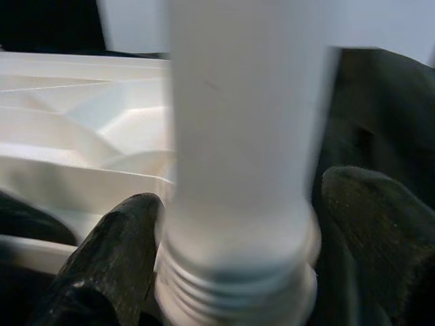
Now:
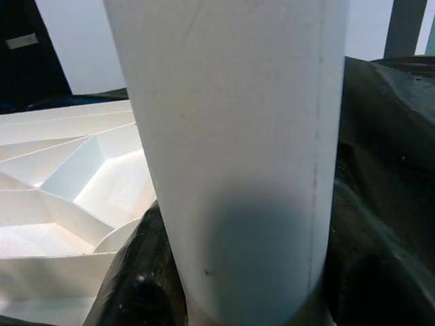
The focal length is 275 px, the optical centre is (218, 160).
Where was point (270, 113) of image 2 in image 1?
out of view
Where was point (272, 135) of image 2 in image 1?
out of view
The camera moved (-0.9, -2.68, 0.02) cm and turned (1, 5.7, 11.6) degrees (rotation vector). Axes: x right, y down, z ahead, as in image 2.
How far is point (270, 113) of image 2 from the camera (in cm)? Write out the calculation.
Same point in image 1: out of view, so can't triangulate
Depth ≈ 4.8 cm
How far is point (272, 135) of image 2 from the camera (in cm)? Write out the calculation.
Same point in image 1: out of view, so can't triangulate
Depth ≈ 4.9 cm
